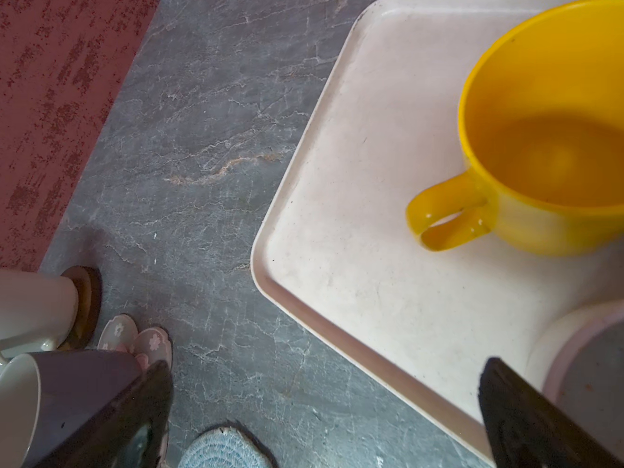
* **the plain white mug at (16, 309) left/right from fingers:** Left by 30.9 cm
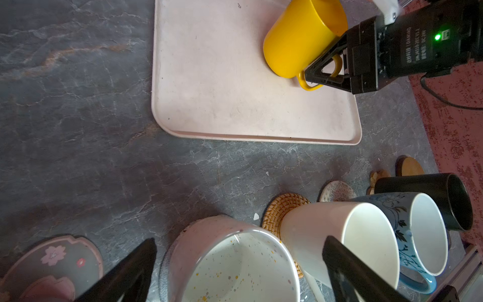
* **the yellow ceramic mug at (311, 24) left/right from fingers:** Right by 9.1 cm
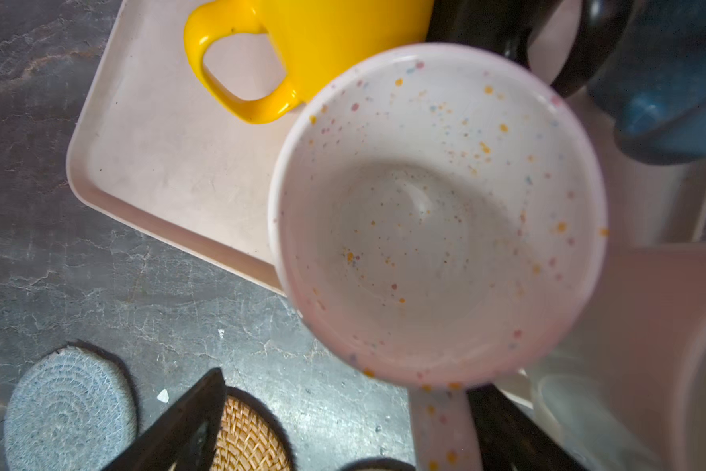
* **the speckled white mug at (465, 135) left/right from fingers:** Right by 4.9 cm
